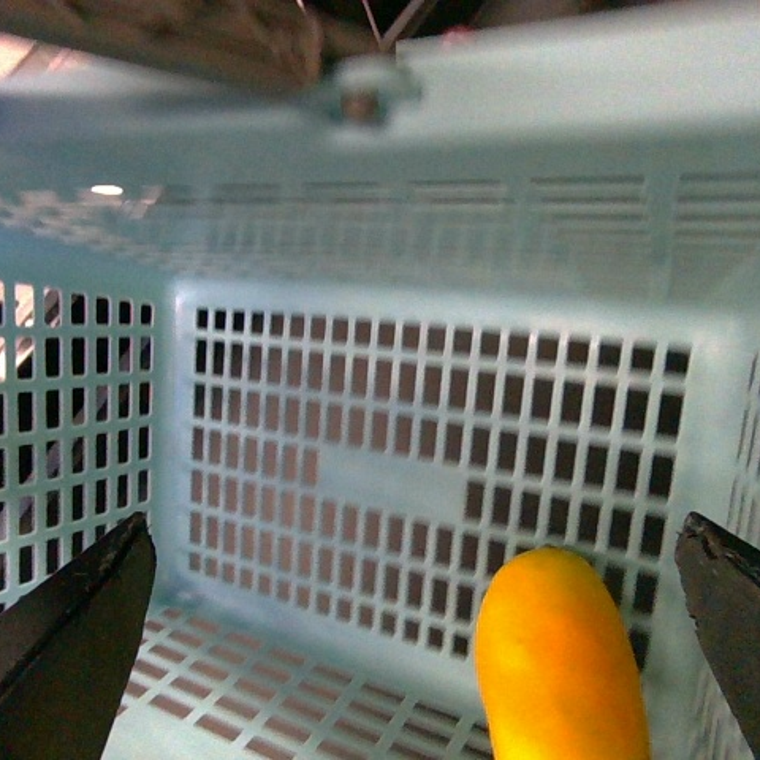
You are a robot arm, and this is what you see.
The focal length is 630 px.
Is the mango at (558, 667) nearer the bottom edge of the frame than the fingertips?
yes
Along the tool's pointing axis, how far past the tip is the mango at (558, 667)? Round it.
3 inches
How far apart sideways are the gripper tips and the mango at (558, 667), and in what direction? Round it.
right 3 inches
